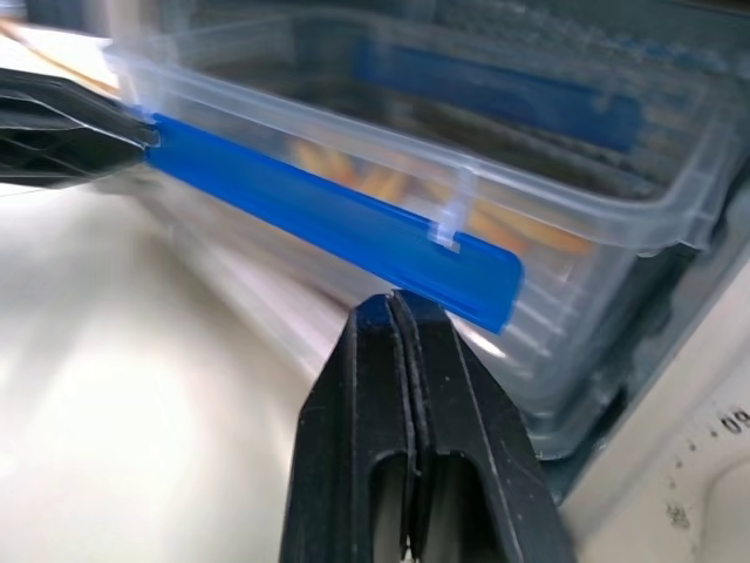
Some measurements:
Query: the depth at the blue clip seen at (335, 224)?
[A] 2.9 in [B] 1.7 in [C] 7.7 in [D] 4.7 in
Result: D
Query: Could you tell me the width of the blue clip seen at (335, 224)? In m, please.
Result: 0.017 m
